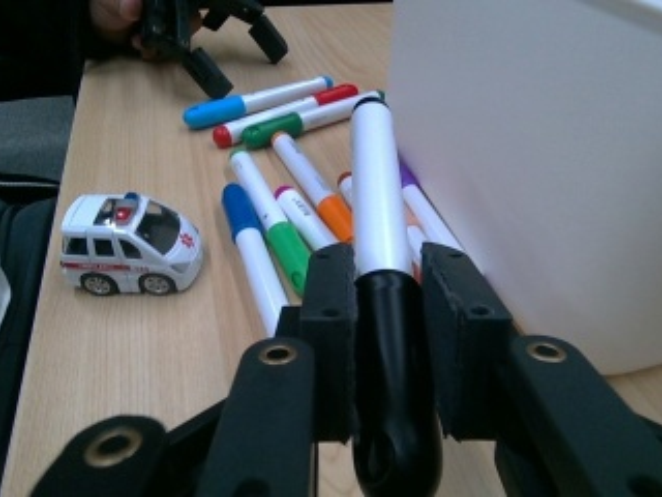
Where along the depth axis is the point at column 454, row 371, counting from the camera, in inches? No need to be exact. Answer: Roughly 3 inches
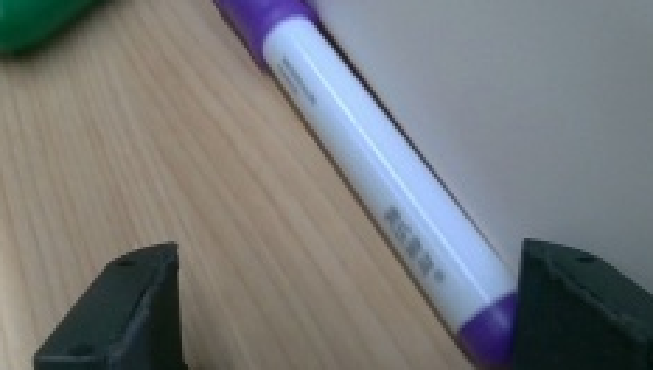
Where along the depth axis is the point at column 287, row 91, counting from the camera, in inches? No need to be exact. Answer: Roughly 6 inches
